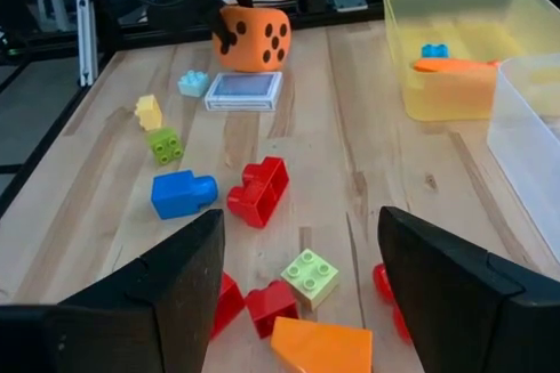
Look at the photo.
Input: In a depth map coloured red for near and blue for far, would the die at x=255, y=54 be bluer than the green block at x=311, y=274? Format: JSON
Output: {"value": "yes"}
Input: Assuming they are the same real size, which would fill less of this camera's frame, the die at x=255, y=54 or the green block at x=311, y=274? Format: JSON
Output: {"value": "the die"}
